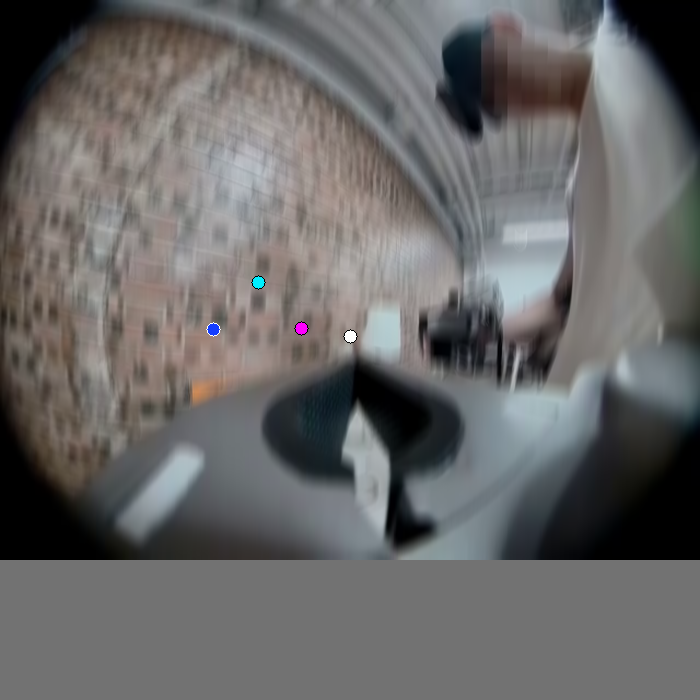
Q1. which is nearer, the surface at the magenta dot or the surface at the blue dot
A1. surface at the blue dot

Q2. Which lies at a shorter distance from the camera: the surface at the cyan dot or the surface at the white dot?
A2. surface at the cyan dot

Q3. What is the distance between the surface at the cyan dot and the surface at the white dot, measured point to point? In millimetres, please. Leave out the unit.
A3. 524

